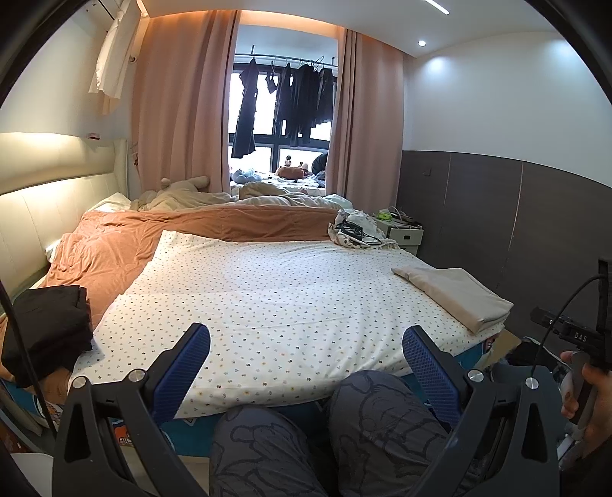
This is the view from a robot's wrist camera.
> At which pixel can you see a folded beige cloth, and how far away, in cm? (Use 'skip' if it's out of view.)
(455, 294), 60.8 centimeters
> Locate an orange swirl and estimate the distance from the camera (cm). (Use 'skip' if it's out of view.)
skip
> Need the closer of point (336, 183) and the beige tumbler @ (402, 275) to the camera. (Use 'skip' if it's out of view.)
skip
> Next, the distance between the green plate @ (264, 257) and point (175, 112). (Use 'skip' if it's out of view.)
skip
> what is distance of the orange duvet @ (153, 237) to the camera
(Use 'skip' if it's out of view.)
91.2 centimeters
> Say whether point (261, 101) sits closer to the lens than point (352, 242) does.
Nope
